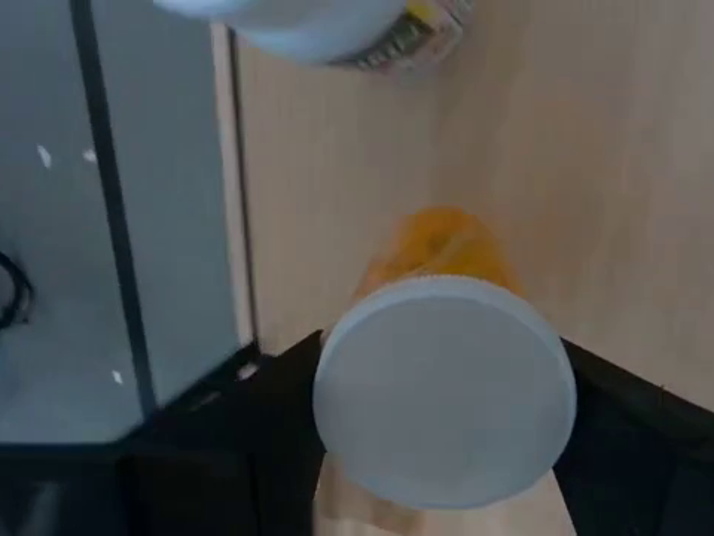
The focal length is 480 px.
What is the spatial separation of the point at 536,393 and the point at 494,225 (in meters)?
0.091

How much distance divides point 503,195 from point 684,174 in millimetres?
52

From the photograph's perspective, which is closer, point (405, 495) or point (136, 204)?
point (405, 495)

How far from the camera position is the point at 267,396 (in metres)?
0.073

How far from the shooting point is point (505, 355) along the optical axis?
2.85 inches

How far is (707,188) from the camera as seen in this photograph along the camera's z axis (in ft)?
0.427

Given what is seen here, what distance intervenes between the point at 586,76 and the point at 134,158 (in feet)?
3.855

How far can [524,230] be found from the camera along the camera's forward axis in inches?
6.04

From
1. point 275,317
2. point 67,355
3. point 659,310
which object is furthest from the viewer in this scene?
point 67,355

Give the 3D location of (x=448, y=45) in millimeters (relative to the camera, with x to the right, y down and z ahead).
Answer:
(27, -65, 139)

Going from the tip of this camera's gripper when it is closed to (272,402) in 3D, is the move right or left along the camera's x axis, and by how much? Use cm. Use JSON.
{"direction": "left", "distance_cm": 3.1}

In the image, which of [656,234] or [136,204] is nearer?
[656,234]

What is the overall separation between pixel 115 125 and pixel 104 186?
0.156m

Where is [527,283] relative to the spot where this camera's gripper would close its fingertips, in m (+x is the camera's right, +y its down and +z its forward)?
(0.039, -0.015, 0.050)

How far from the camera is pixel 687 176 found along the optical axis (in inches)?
5.16

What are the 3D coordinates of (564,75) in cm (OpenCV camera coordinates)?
(6.1, -5.6, 13.6)

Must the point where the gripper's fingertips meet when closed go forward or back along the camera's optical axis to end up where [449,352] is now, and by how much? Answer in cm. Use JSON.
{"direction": "back", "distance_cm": 3.4}

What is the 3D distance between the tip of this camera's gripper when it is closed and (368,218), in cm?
7.8

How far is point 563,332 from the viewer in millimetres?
158

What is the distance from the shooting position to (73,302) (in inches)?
53.43

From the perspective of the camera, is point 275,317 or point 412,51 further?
point 275,317

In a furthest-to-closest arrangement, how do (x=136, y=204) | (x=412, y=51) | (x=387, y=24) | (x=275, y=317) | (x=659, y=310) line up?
(x=136, y=204), (x=275, y=317), (x=659, y=310), (x=412, y=51), (x=387, y=24)

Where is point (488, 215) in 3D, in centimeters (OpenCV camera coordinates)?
(4.4, -1.7, 15.7)

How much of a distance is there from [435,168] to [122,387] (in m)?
1.452

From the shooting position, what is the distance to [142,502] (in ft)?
0.122

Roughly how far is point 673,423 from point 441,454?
35 millimetres

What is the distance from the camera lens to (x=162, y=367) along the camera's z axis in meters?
1.310
